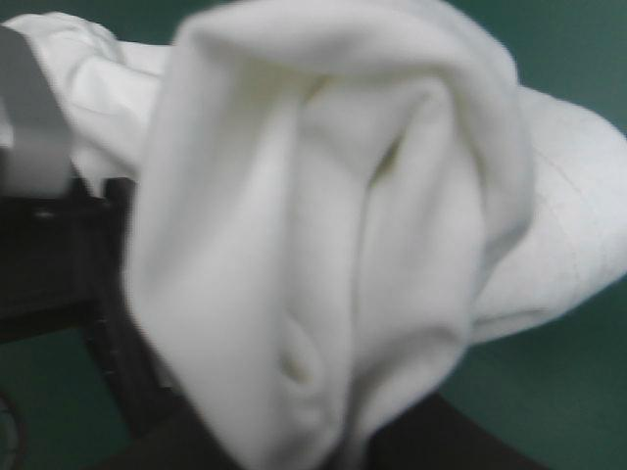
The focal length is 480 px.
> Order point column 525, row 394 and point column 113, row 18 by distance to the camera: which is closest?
point column 525, row 394
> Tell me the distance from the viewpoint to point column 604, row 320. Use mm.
183
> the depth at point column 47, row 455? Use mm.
373
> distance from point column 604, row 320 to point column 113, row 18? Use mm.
333
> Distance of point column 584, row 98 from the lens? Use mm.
182
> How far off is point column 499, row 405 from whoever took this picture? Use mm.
204
